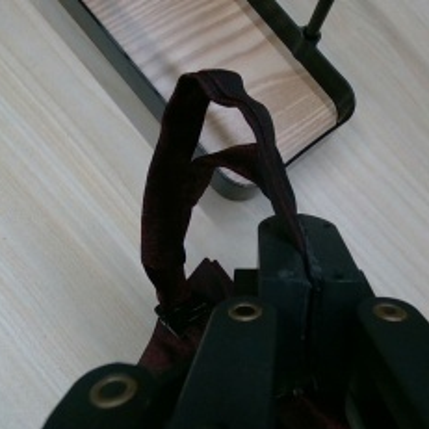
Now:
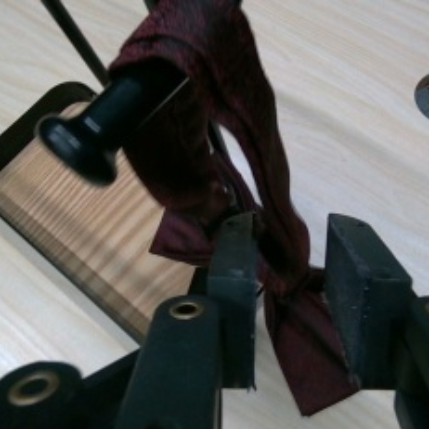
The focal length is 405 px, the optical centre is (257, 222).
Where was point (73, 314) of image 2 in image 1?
[114, 115]
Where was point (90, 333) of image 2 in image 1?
[130, 138]
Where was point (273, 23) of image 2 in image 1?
out of view
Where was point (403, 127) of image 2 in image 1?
out of view
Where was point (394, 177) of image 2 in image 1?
out of view
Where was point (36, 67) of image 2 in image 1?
out of view
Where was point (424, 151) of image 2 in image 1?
out of view
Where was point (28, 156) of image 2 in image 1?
out of view
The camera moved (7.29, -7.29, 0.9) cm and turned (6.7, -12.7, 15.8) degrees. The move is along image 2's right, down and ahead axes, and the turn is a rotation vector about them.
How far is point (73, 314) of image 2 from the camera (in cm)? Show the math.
In image 1: (114, 115)
Lens distortion: small
With the camera's turn undone = (114, 115) rotated by (-6.7, 12.7, -15.8) degrees = (194, 196)
Disparity in x = 194 − 73 = 121 px
Pixels from centre = 194 − 257 = -63 px
Depth = (focal length × move right − pixels from centre × move ahead) ÷ disparity = (405 × 7.29 − (-63) × 0.9) ÷ 121 = (2952.45 − (-56.7)) ÷ 121 = 3009.15 ÷ 121 = 24.9 cm
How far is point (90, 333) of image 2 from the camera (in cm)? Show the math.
In image 1: (130, 138)
Lens distortion: small
With the camera's turn undone = (130, 138) rotated by (-6.7, 12.7, -15.8) degrees = (213, 212)
Disparity in x = 213 − 90 = 123 px
Pixels from centre = 213 − 257 = -44 px
Depth = (focal length × move right − pixels from centre × move ahead) ÷ disparity = (405 × 7.29 − (-44) × 0.9) ÷ 123 = (2952.45 − (-39.6)) ÷ 123 = 2992.05 ÷ 123 = 24.3 cm
